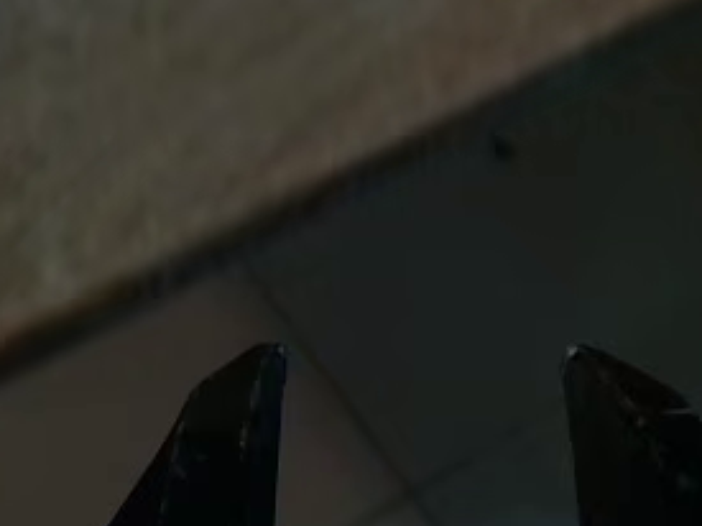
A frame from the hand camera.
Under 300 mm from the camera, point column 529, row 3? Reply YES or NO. YES
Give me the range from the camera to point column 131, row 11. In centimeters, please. 16.5
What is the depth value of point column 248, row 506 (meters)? 0.081
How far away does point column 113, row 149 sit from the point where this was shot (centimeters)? 14.7
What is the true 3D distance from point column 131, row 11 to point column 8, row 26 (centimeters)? 1.9
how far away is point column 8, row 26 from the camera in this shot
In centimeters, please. 16.3
